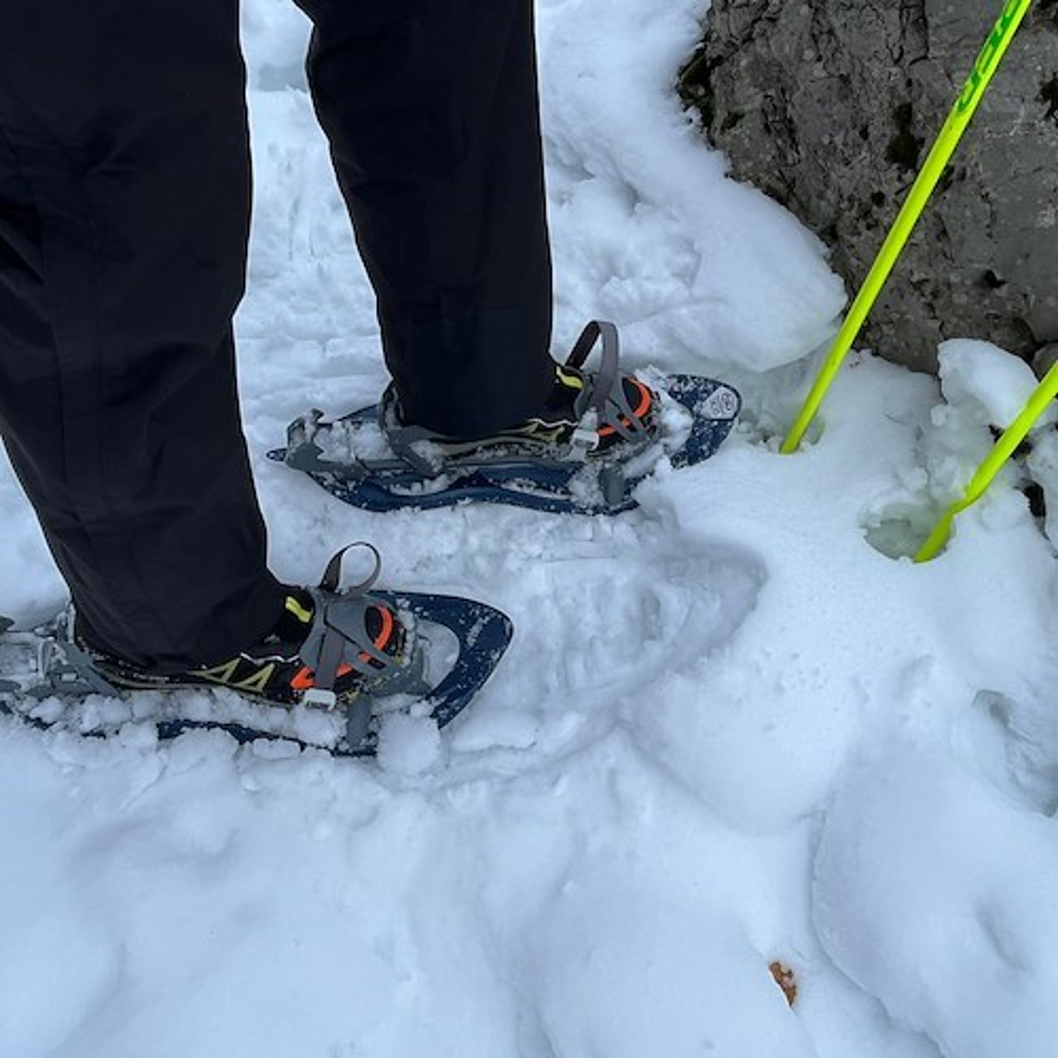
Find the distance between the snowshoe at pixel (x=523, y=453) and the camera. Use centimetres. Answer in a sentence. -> The snowshoe at pixel (x=523, y=453) has a depth from the camera of 155.8 cm.
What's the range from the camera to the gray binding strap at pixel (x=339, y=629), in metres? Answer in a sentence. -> The camera sees the gray binding strap at pixel (x=339, y=629) at a depth of 1.407 m.
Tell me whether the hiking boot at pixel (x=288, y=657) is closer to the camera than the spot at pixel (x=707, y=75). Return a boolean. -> True
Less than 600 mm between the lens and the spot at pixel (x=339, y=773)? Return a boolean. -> False
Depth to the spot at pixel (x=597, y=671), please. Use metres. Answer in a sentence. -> Measured from the camera, the spot at pixel (x=597, y=671) is 1.441 m away.
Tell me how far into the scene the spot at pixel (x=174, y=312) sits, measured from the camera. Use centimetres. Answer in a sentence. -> The distance from the camera to the spot at pixel (x=174, y=312) is 112.6 cm.
